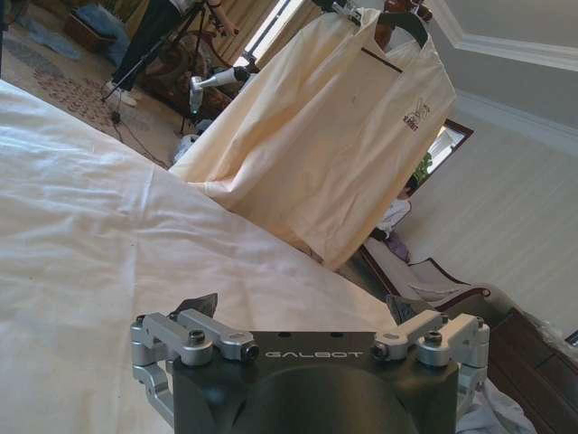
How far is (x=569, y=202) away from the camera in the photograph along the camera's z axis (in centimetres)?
322.3

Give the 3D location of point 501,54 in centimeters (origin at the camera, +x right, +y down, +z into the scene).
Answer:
(203.0, -154.0, 326.4)

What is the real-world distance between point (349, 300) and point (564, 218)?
10.555 ft

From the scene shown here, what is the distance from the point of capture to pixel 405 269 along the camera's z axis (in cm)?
379.4

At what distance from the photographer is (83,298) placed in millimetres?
424

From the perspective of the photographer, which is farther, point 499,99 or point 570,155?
point 499,99

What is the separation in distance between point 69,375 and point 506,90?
4569mm

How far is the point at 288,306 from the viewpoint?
732 mm

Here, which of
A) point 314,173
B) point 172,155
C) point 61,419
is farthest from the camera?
point 172,155

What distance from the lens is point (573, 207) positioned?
3.171 metres

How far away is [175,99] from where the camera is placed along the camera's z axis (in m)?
3.819

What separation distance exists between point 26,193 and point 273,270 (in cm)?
50.1

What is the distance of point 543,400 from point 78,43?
15.683ft

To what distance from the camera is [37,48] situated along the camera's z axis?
8.519 ft

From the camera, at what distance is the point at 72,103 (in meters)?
2.312

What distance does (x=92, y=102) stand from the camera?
2546mm

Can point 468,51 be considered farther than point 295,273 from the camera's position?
Yes

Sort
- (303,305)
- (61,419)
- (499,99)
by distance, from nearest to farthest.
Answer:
(61,419), (303,305), (499,99)

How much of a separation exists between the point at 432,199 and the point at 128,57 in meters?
3.636

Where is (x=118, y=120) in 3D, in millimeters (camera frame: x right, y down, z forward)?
(-1239, -740, 2631)

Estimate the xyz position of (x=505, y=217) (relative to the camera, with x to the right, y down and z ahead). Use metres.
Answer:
(2.270, -0.021, 3.599)

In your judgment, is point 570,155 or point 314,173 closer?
point 314,173

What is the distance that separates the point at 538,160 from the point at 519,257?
108.9 centimetres
